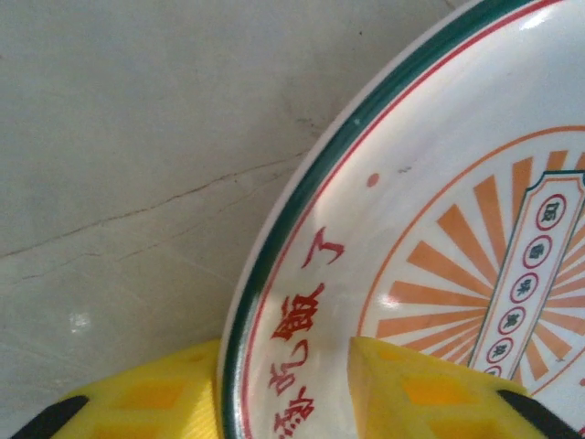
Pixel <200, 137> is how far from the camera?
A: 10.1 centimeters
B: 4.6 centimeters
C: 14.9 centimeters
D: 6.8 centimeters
D
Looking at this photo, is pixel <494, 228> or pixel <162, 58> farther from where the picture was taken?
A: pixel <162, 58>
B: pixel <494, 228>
B
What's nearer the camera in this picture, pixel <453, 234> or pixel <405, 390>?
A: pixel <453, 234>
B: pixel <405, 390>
B
